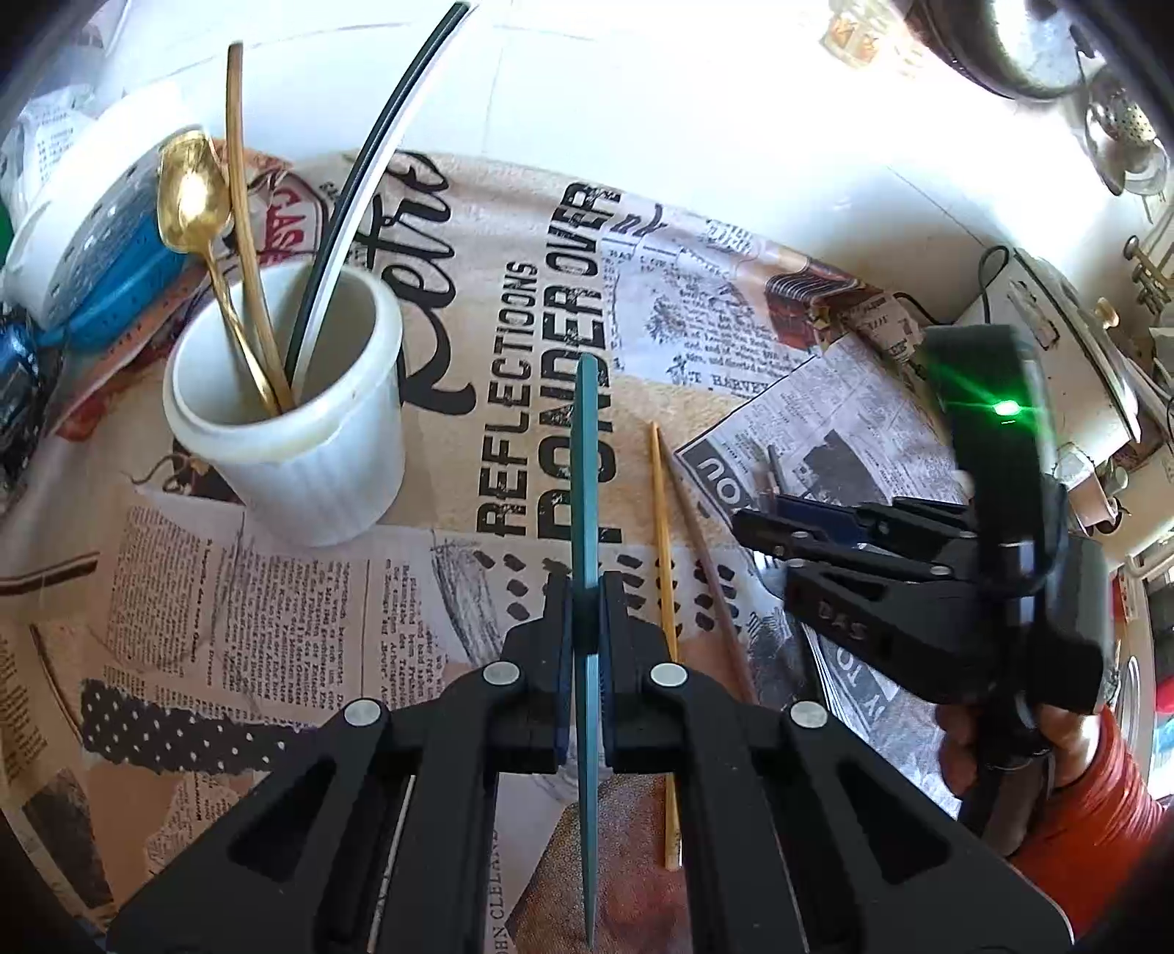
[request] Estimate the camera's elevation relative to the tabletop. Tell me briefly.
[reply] It's 19.4 cm up.
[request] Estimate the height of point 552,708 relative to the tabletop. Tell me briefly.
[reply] It's 11.3 cm up.
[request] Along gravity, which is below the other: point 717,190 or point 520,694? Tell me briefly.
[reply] Point 717,190 is lower.
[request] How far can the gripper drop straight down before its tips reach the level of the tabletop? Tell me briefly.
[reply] The tips are 6.8 cm up.
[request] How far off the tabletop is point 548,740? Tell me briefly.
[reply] It's 11.5 cm up.
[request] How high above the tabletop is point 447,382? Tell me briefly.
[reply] It's 0.0 cm up.
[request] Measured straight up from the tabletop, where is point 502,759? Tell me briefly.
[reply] It's 11.1 cm up.
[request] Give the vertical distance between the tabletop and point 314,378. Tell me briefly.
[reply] Its height is 5.6 cm.
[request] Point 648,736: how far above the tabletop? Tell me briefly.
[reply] It's 11.9 cm up.
